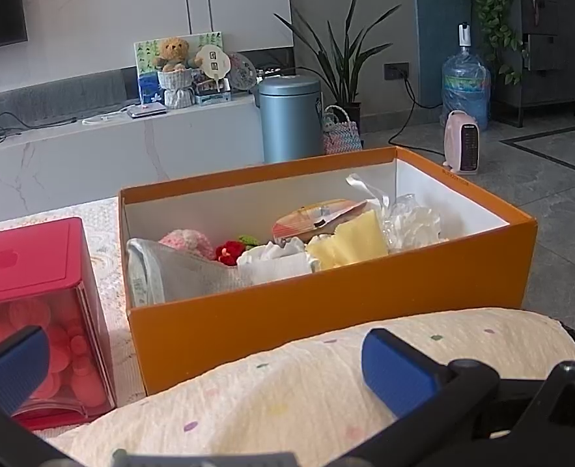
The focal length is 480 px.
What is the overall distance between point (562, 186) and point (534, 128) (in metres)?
0.932

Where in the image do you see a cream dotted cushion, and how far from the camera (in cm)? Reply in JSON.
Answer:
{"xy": [279, 395], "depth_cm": 17.7}

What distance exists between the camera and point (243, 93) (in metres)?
1.984

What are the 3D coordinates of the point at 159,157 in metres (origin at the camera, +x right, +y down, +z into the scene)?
(-0.495, -0.294, 1.833)

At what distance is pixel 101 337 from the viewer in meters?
0.335

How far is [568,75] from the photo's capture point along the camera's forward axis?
253.7 cm

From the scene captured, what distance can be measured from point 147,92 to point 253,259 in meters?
1.753

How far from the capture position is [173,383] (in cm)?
27.1

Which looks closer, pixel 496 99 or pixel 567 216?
pixel 567 216

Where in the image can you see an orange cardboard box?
(344, 317)

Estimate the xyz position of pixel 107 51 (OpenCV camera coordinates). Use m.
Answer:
(-0.729, -0.756, 1.818)

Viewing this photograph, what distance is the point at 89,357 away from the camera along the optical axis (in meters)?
0.296

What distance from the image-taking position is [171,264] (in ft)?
0.999

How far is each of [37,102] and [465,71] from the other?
2056 mm

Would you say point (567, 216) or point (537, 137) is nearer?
point (567, 216)

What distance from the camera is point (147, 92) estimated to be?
1.925 m

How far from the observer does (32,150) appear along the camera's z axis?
5.293ft

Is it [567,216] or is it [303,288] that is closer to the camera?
[303,288]

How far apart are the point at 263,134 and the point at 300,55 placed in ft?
1.811
